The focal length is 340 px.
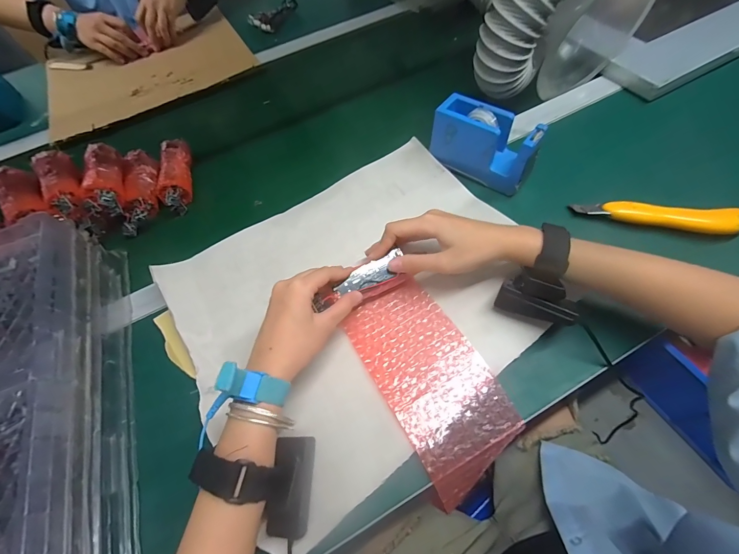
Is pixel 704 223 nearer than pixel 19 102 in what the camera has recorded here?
Yes

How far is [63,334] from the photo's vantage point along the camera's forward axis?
31.9 cm

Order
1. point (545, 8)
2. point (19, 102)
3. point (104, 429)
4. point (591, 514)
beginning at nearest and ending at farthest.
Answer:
point (104, 429), point (545, 8), point (591, 514), point (19, 102)

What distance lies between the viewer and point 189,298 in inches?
15.16

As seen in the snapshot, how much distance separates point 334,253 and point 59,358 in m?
0.278

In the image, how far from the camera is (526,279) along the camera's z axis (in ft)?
1.020

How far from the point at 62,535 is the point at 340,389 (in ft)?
0.727

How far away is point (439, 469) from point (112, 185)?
1.675ft

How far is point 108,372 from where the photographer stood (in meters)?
0.341

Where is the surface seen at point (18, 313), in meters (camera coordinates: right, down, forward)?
(-0.348, 0.036, 0.336)

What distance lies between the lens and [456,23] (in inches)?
26.00

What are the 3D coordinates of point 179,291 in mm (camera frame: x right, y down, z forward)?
(-216, 16, 386)

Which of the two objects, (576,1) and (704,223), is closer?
(704,223)

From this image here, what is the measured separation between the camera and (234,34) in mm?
733

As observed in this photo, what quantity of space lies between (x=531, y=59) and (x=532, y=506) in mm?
605

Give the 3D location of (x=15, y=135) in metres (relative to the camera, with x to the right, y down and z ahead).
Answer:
(-0.671, -0.269, 0.643)

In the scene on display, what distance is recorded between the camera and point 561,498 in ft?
1.422

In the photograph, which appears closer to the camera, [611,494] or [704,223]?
[704,223]

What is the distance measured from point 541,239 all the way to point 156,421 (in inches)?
16.71

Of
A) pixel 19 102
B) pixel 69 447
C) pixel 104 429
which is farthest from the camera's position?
pixel 19 102

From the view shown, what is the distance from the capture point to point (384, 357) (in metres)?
0.342

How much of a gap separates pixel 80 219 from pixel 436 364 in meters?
0.489

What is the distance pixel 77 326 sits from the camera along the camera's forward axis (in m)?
0.334
